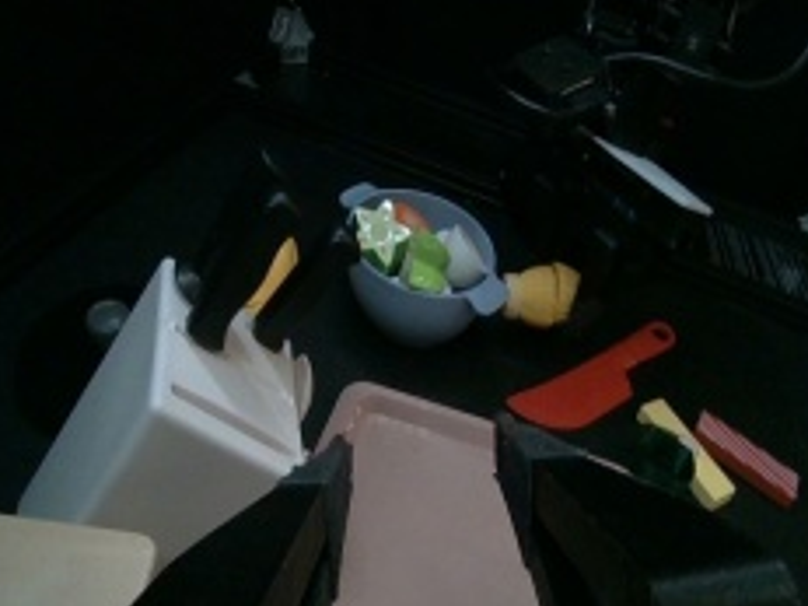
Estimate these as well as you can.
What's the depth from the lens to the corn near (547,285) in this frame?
About 46.5 cm from the camera.
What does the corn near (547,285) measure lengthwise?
5.5 cm or so.
